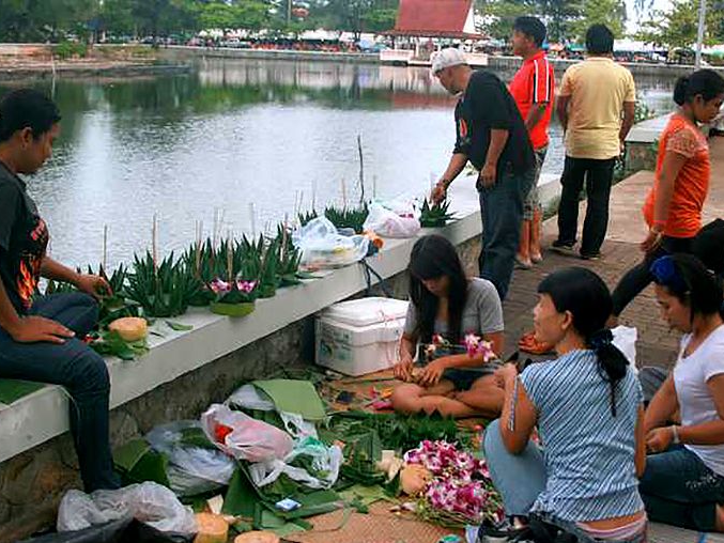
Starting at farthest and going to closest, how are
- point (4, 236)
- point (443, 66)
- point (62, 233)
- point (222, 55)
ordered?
point (222, 55) → point (62, 233) → point (443, 66) → point (4, 236)

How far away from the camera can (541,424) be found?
2.76 m

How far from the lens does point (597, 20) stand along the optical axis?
62.0 metres

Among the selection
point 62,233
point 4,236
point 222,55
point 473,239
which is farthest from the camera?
point 222,55

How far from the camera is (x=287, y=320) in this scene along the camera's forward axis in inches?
177

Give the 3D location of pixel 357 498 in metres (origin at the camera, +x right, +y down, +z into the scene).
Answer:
(-0.01, 0.77, 3.54)

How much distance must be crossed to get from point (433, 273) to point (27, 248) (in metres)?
1.53

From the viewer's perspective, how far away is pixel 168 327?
150 inches

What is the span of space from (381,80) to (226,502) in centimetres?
4862

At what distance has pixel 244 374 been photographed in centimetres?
432

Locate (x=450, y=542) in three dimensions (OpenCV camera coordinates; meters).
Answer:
(0.27, 0.83, 3.17)

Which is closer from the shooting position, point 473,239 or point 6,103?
point 6,103

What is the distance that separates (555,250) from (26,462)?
4.86m

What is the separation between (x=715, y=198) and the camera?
1049 cm

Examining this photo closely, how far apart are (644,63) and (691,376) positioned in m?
57.3

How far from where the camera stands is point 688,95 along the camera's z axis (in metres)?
4.40

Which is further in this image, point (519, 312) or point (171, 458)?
point (519, 312)

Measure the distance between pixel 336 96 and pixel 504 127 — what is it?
3255cm

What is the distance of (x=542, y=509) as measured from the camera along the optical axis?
2781mm

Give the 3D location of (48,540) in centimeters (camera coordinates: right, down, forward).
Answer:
(-86, 74, 286)

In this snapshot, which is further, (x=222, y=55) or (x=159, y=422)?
(x=222, y=55)

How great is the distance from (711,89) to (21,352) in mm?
2923

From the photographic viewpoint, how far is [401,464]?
3.73m
